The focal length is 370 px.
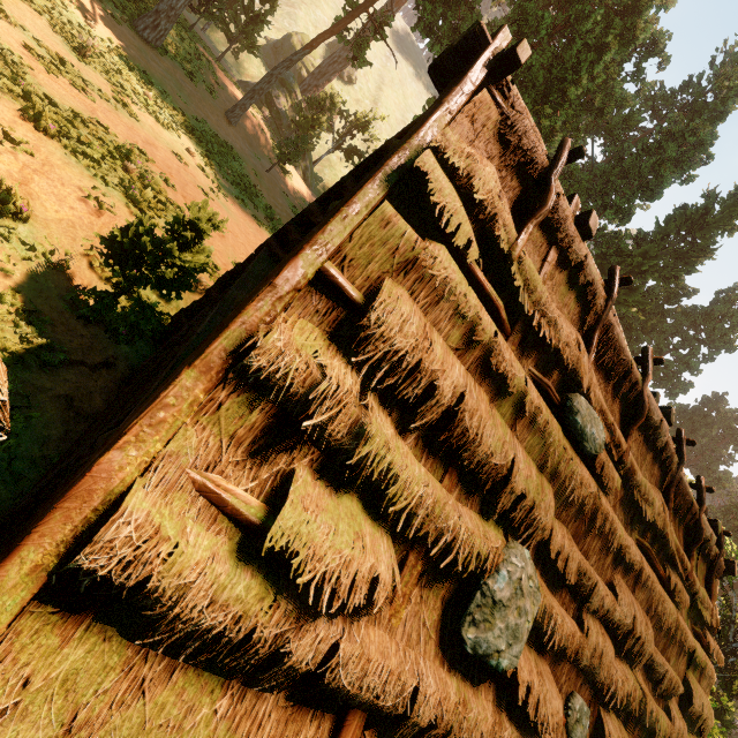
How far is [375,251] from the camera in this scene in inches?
110

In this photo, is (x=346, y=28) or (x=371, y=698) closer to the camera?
(x=371, y=698)

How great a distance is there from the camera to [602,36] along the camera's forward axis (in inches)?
850

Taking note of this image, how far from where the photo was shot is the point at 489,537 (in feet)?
10.6

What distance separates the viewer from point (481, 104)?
374 cm

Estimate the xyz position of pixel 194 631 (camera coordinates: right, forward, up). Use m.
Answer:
(-0.88, 1.86, -1.33)

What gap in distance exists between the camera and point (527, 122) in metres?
3.97

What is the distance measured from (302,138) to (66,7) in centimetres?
1292

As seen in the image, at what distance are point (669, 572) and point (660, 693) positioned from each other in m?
1.88

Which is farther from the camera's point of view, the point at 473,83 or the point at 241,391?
the point at 473,83

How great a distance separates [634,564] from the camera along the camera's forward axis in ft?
17.1

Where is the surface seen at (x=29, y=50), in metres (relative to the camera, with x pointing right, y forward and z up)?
(-9.53, 10.36, 8.95)

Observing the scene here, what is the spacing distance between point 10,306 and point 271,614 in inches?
290

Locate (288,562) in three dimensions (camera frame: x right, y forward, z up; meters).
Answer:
(-0.46, 2.12, -1.11)

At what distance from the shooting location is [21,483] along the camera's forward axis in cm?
504

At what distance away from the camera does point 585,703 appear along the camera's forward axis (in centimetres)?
422

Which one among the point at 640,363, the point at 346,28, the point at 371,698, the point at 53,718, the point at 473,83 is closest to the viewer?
the point at 53,718

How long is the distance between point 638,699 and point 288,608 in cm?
589

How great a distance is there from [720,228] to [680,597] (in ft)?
145

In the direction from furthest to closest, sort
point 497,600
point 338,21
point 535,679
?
point 338,21, point 535,679, point 497,600

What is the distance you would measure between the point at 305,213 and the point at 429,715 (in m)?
6.89

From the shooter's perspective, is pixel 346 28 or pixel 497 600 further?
pixel 346 28

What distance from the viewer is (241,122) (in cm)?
2491
